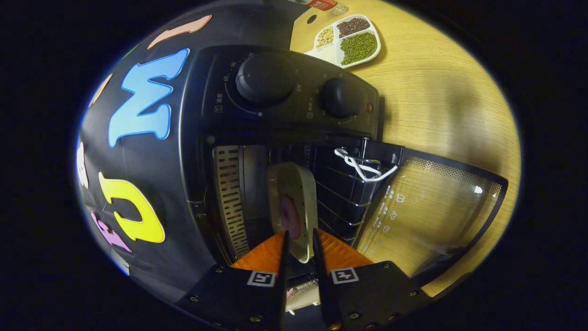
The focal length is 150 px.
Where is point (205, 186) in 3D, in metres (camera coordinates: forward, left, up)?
(0.092, 0.063, -0.017)

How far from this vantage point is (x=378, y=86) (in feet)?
0.457

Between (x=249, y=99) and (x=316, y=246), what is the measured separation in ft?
0.413

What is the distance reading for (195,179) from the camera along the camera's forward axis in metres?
0.084

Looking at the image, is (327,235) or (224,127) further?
(327,235)

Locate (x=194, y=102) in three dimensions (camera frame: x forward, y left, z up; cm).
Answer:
(6.9, 6.1, 4.4)

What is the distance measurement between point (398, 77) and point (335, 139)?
0.123 metres

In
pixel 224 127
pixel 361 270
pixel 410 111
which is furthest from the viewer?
pixel 410 111

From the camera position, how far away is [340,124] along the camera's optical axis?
0.117 meters

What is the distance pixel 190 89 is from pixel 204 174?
0.215ft

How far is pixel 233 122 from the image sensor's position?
0.276 ft

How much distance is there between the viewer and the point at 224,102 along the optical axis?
0.077m

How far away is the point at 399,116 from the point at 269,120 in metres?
0.139

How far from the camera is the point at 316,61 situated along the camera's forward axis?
91 millimetres

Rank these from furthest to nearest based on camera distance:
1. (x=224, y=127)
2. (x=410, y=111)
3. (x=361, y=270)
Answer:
(x=410, y=111) → (x=224, y=127) → (x=361, y=270)

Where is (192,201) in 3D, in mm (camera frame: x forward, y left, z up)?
(86, 73, -29)

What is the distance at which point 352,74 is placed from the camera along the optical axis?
0.107 metres

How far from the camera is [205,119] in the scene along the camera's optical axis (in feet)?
0.248

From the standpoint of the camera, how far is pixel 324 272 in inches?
2.54

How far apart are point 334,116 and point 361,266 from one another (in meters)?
0.121

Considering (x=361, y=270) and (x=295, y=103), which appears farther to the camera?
(x=295, y=103)

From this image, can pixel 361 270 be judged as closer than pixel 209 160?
Yes

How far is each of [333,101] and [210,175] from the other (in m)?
0.107
